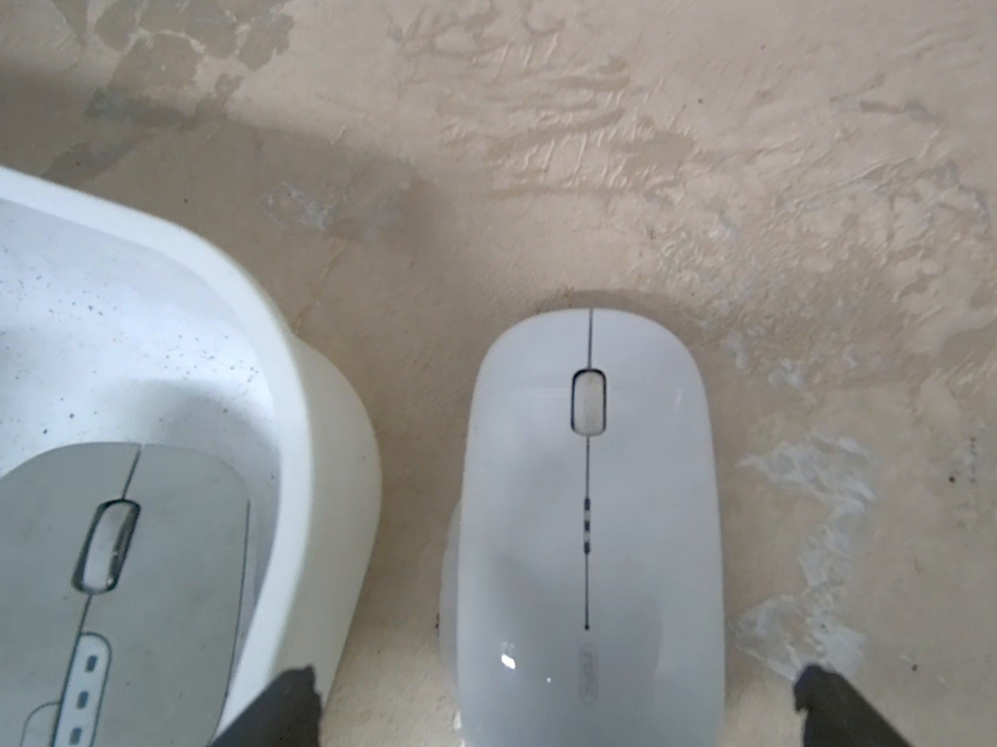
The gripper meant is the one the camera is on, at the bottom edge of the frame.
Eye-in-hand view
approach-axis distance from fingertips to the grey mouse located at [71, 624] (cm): 3
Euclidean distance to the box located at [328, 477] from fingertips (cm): 6
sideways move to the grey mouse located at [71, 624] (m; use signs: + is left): 0.10
